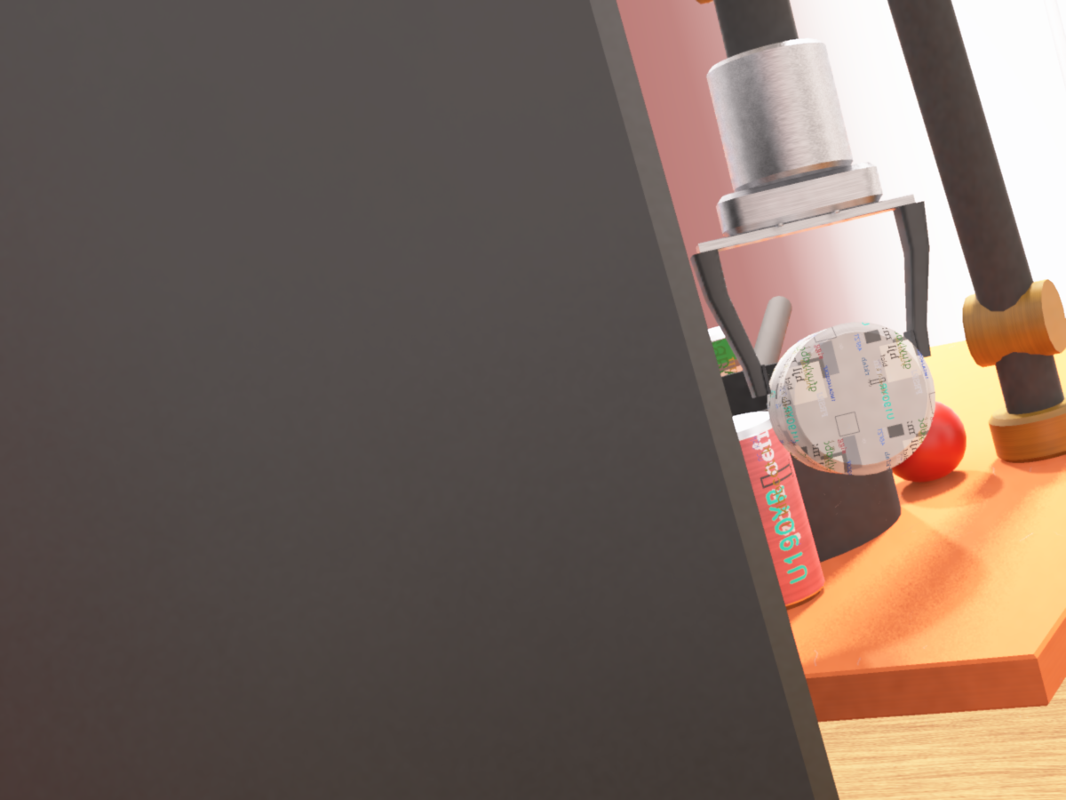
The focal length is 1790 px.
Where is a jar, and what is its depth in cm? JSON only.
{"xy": [852, 399], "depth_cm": 102.0}
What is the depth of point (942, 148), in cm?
131.4
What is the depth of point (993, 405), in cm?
157.5
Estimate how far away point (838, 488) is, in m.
1.250
